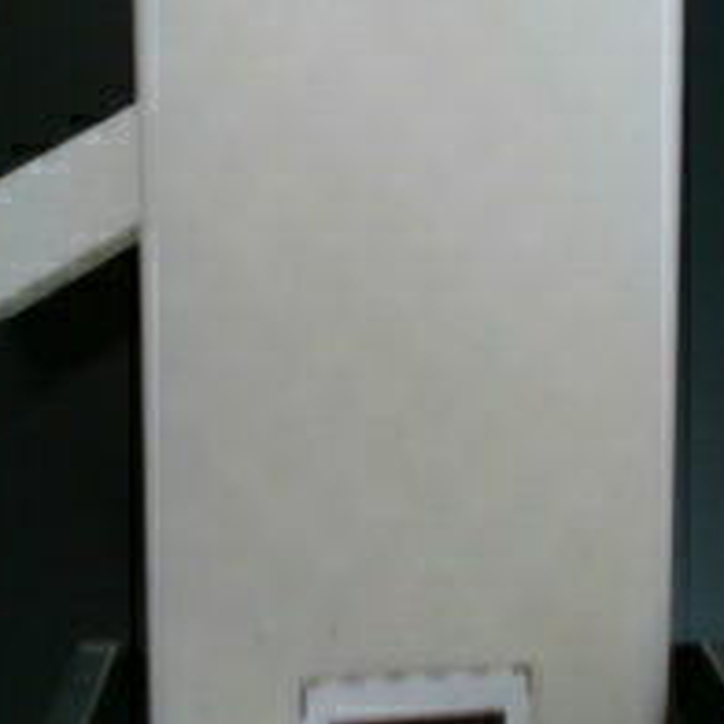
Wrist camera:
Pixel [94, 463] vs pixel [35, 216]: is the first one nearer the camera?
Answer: no
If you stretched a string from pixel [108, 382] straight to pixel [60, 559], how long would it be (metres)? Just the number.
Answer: 0.041
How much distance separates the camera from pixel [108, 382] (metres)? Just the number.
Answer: 0.218
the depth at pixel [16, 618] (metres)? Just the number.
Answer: 0.218
